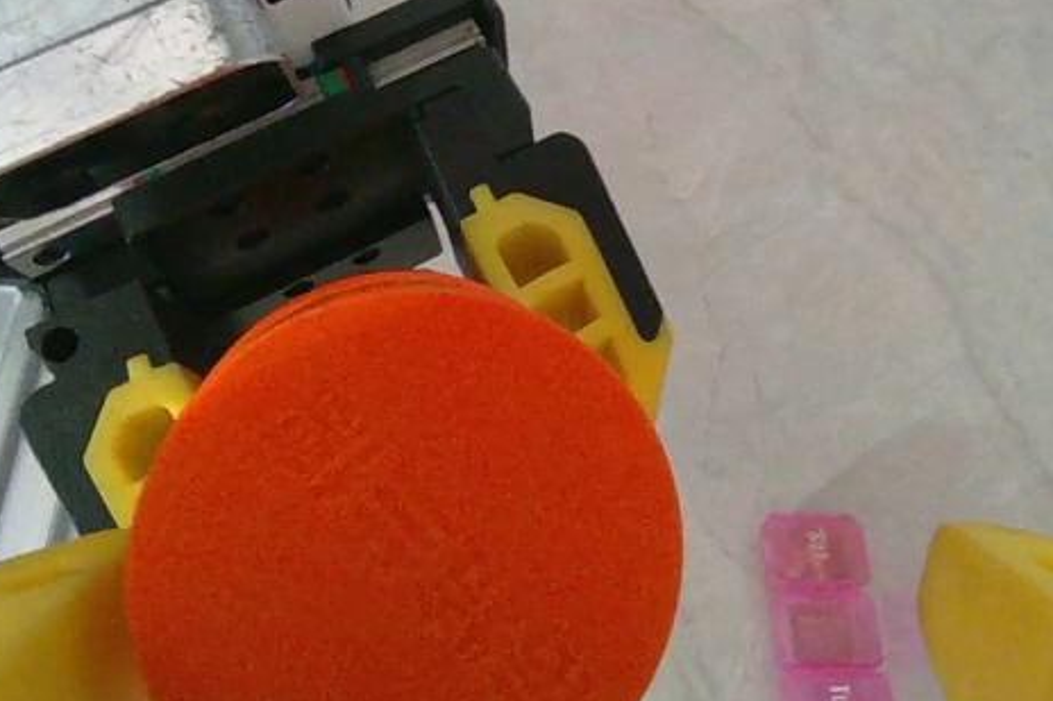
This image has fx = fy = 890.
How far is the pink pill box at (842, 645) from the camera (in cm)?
34.0
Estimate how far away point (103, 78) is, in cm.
8.9
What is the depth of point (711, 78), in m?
0.500
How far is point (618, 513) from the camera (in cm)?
7.8
